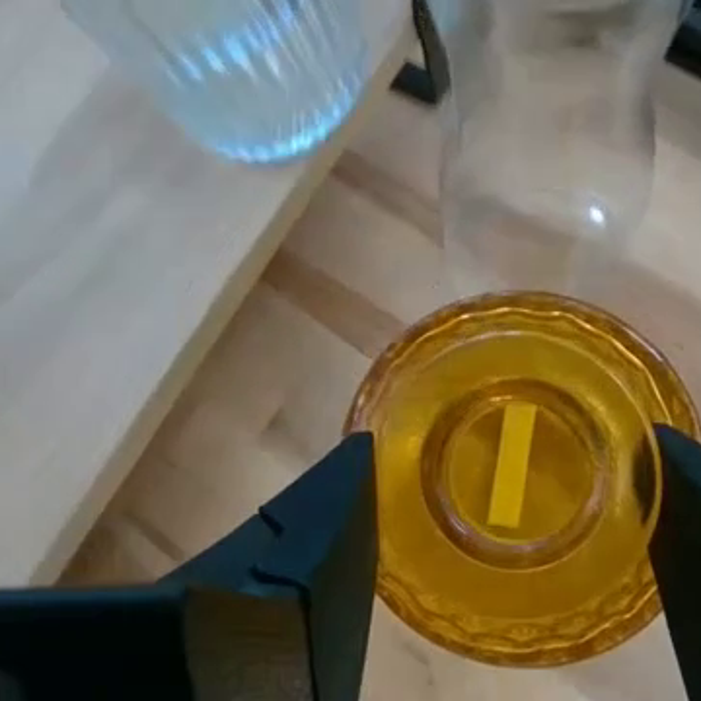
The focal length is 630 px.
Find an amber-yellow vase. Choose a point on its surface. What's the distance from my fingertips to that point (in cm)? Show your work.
Where the fingertips would meet: pixel (508, 458), depth ~ 10.9 cm
Amber-yellow vase: pixel (516, 478), depth ~ 11.6 cm
Forward = object depth - fingertip depth = 11.6 - 10.9 = 0.7 cm
Right of the fingertips ~ 0.2 cm
Down from the fingertips ~ 0.5 cm
Distance = sqrt(forward**2 + right**2 + down**2) = sqrt(0.7**2 + 0.2**2 + 0.5**2) = 0.9 cm
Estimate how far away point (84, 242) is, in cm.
17.6
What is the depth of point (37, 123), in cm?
18.4
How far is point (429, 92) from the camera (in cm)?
22.0
